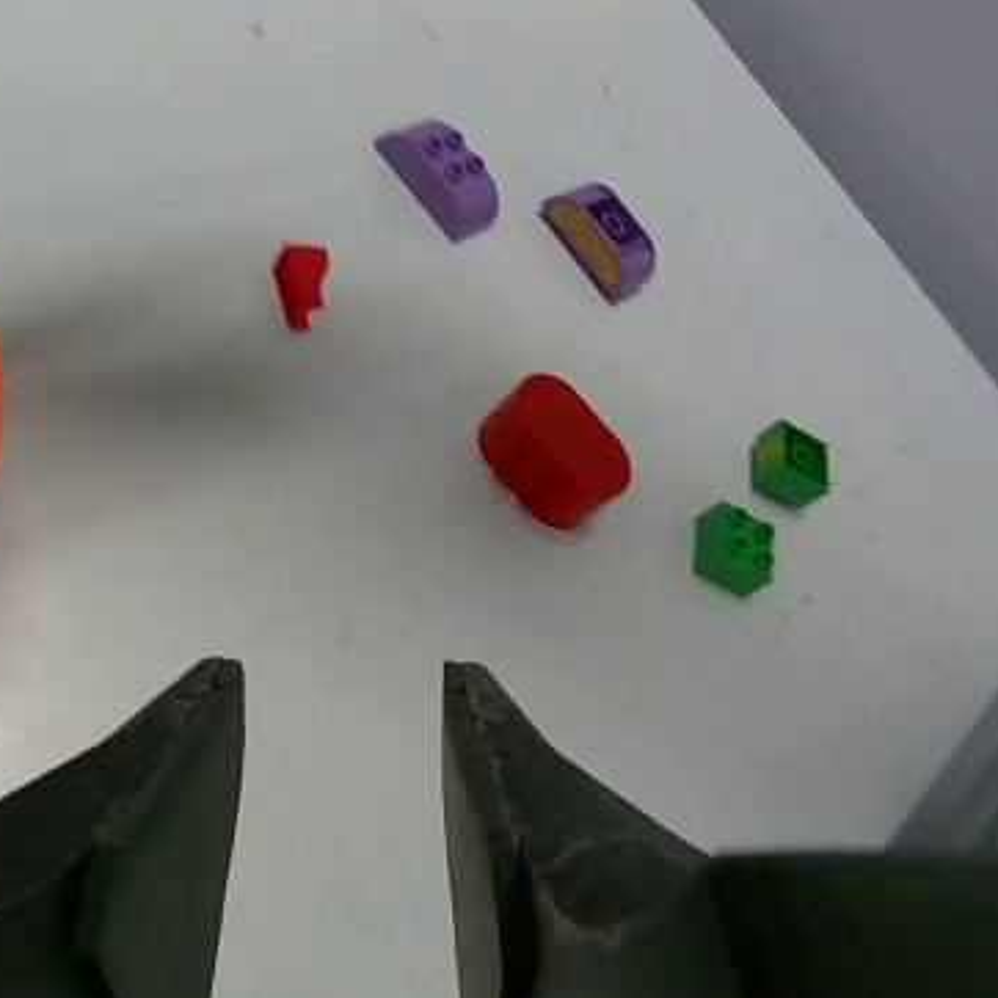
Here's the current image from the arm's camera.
* **the purple brick seen at column 434, row 161 len:** 5.8 centimetres.
* **width (the purple brick seen at column 434, row 161):** 3.5 centimetres.
* **gripper opening for the red lego seen at column 550, row 450:** 5.9 centimetres.
* **the green lego seen at column 734, row 547 width:** 3.8 centimetres.
